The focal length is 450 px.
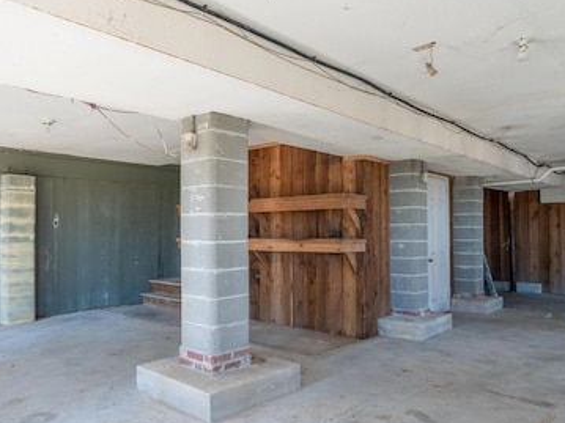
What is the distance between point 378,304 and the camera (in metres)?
5.82

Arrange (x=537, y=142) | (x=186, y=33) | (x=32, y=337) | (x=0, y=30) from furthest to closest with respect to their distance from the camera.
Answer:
(x=537, y=142) > (x=32, y=337) > (x=186, y=33) > (x=0, y=30)

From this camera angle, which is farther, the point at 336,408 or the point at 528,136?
the point at 528,136

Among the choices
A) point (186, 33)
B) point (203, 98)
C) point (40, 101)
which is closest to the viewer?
point (186, 33)

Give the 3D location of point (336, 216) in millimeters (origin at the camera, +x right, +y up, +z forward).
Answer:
(645, -72, 5694)

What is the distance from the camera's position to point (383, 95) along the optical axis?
13.4ft

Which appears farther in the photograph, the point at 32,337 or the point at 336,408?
the point at 32,337

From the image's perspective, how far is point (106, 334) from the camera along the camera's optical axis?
18.0ft

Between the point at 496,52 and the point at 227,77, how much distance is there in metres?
1.83

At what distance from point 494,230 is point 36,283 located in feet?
30.5

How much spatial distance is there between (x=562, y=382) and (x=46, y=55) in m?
4.63

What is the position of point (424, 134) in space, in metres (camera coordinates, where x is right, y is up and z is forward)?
(1.44, 0.78, 4.85)

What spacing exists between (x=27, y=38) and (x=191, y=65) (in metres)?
0.81

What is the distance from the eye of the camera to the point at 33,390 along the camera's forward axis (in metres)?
3.52

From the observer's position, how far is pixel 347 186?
5651 mm

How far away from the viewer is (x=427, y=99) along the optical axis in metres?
4.33

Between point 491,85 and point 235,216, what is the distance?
235 centimetres

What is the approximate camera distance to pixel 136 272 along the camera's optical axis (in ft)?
25.8

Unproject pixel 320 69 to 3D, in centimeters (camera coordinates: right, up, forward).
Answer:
(26, 101, 335)

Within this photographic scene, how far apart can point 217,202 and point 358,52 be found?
146cm

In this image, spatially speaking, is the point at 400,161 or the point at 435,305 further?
the point at 435,305

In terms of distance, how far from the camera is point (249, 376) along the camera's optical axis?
3358mm

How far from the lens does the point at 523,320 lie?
693 centimetres
